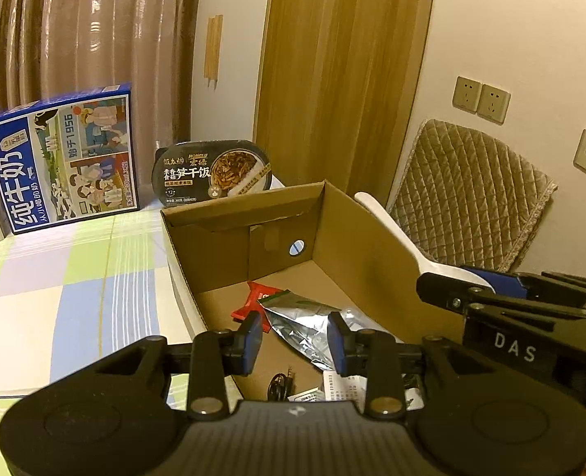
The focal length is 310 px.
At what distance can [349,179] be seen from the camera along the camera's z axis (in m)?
0.869

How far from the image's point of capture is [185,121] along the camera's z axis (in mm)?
1283

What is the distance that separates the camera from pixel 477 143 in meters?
0.626

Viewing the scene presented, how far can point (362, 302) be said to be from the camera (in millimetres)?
379

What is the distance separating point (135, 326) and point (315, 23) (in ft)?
2.204

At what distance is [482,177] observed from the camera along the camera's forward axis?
24.55 inches

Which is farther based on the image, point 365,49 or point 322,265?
point 365,49

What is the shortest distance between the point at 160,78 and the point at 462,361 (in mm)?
1408

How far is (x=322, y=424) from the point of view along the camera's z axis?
0.054m

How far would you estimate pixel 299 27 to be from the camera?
550mm

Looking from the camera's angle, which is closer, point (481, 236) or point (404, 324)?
point (404, 324)

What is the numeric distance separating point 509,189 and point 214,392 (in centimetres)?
72.7

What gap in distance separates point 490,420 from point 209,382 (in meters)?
0.066

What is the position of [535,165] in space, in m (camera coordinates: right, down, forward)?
(0.567, -0.173, 0.535)

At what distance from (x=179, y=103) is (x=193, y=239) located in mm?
1158

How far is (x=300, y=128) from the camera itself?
69.9 cm

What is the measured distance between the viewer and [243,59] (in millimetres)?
648

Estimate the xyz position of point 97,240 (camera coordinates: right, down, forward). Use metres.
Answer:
(-0.322, 0.002, 0.430)

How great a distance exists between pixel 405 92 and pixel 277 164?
17.72 inches

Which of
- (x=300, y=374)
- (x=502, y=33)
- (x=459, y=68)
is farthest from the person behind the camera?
(x=459, y=68)

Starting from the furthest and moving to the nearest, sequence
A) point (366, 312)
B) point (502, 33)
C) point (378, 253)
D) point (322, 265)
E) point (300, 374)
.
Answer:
point (502, 33) → point (322, 265) → point (366, 312) → point (378, 253) → point (300, 374)

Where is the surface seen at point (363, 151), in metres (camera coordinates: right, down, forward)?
(0.201, -0.247, 0.837)

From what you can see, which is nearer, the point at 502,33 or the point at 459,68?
the point at 502,33
